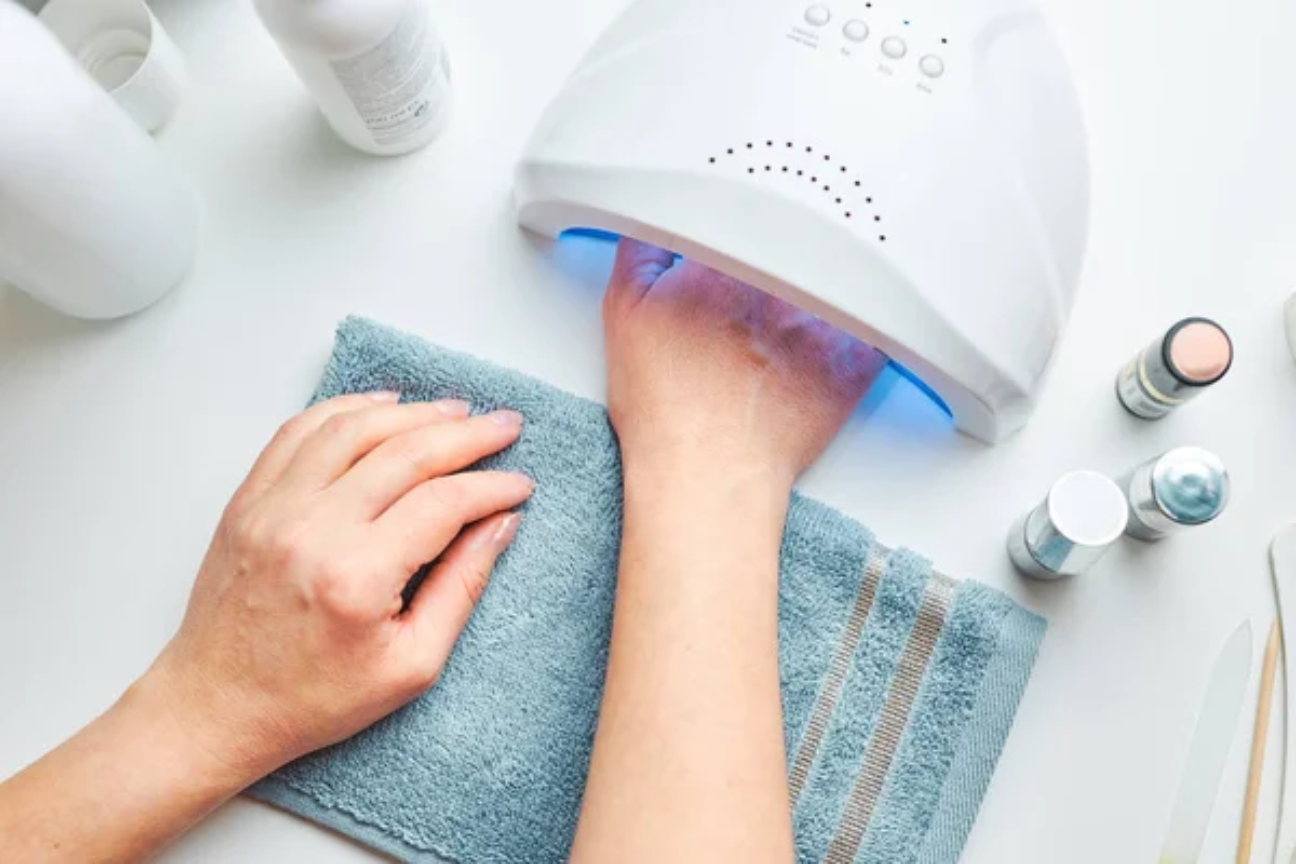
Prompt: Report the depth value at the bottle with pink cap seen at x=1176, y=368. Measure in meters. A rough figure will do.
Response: about 0.65 m

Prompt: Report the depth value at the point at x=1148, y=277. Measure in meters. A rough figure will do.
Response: about 0.70 m

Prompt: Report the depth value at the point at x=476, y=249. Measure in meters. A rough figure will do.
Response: about 0.71 m

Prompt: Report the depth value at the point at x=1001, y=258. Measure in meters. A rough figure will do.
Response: about 0.63 m

